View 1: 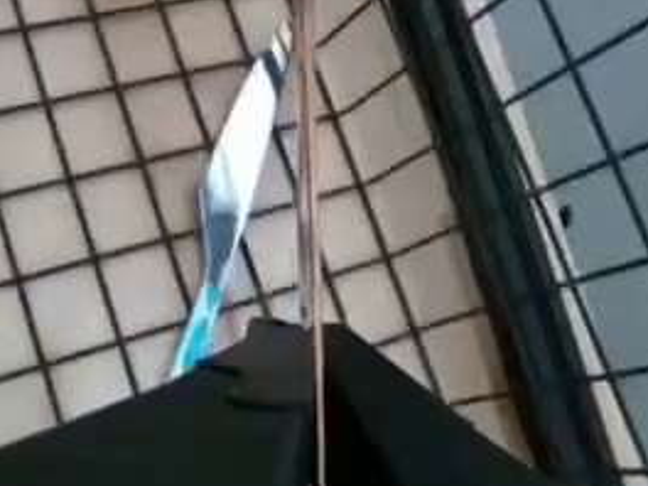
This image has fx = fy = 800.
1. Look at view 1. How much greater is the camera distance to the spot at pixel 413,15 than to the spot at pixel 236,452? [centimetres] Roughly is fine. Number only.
26
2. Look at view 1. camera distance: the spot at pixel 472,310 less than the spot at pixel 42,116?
no
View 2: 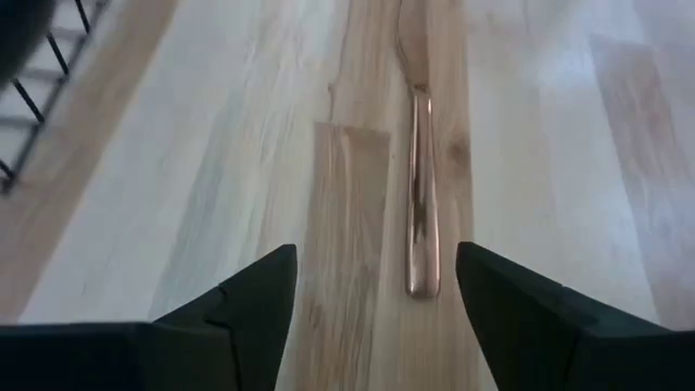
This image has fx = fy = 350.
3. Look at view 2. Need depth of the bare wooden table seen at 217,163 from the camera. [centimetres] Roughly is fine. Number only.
17
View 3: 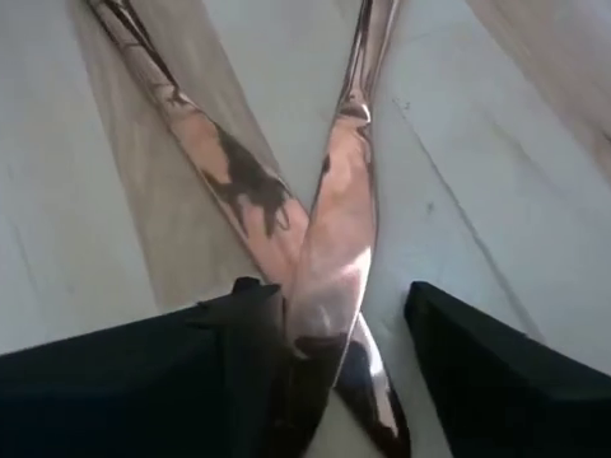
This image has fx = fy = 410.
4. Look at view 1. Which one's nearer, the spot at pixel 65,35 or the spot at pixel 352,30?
spot at pixel 65,35
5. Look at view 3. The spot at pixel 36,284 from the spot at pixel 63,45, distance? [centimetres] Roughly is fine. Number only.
7
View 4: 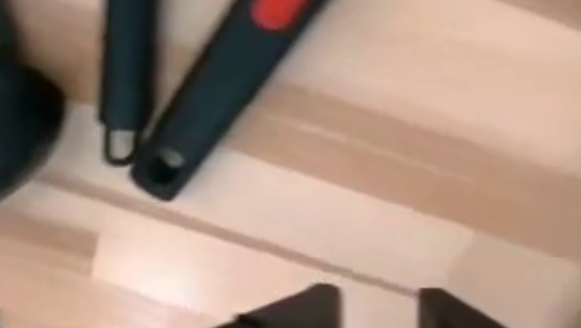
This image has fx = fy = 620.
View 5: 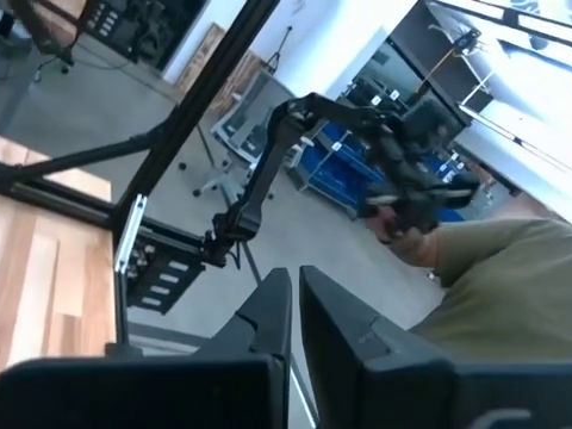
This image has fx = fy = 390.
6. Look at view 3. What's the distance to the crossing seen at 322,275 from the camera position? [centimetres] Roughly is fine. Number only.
9
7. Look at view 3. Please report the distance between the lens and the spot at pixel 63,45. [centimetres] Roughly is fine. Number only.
13
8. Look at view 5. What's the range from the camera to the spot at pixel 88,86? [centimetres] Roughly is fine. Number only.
370
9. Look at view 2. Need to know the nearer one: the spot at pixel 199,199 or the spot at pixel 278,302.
spot at pixel 278,302
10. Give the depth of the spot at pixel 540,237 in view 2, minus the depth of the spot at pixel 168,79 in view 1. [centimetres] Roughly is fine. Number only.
-12
